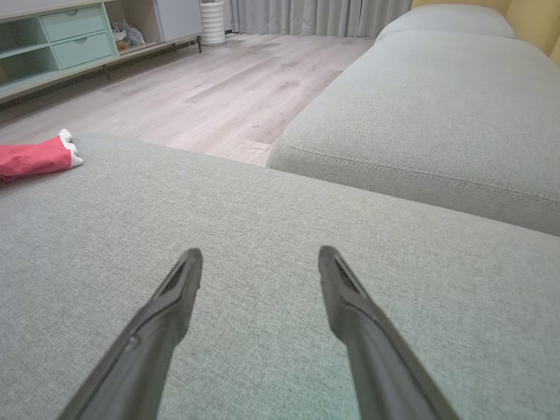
Would the low cabinet seen at (28, 46) be more than 30 inches from the camera in this shot? Reply YES or NO. -> YES
Compute the depth of the spot at (468, 300) in camera coordinates. I need it in inches. -> 7.4 inches
Okay, the spot at (14, 305) versus the spot at (458, 48): which one's closer to the camera? -> The spot at (14, 305)
Depth to the spot at (343, 99), please. I need it in inches. -> 22.4 inches
